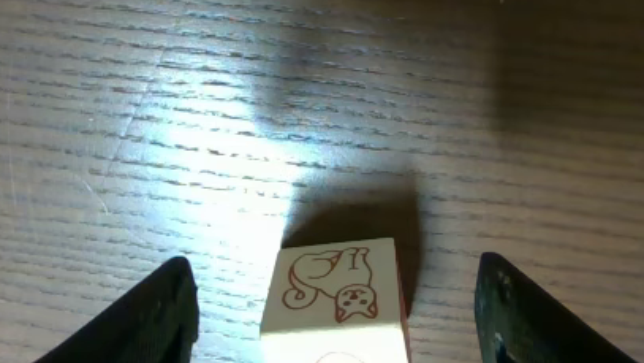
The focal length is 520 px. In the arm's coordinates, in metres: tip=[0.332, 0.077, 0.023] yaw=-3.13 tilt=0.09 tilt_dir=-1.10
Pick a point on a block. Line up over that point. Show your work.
Block: at (333, 325)
Spot straight below the gripper: (332, 203)
Offset right in the image ≈ 0.002 m
Offset up in the image ≈ -0.011 m
Image right, in the arm's axes = (cos(yaw), sin(yaw)) = (cos(-3.13), sin(-3.13)) = (-1.000, -0.012)
Image up, in the arm's axes = (-sin(yaw), cos(yaw)) = (0.012, -1.000)
Move = offset right × image right + offset up × image up = 0.002 × (-1.000, -0.012) + (-0.011) × (0.012, -1.000) = (-0.002, 0.011) m
Goal = tip + move = (0.332, 0.077) + (-0.002, 0.011) = (0.330, 0.088) m
Length of the move = √((-0.002)² + 0.011²) = 0.011 m
Lined up before moving (within 0.02 m)? 0.011 < 0.02, so yes
